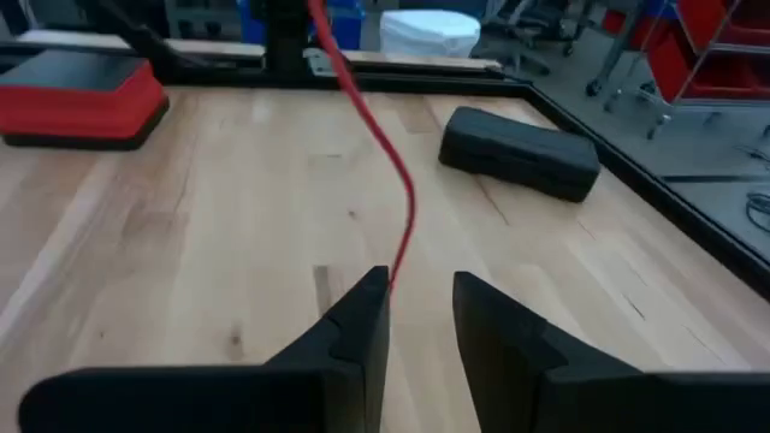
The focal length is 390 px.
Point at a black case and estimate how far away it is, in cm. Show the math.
Location: (542, 158)
Edge pixels: (446, 132), (597, 175)
Size in pixels = sqrt((597 - 446)**2 + (175 - 132)**2) = 157 px
Actual size ~ 15.4 cm
Depth = focal length * actual size / size in pixels = 390 * 15.4 / 157 = 38.3 cm
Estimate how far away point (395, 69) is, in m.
0.59
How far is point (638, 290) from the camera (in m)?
0.31
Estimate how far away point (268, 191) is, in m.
0.34
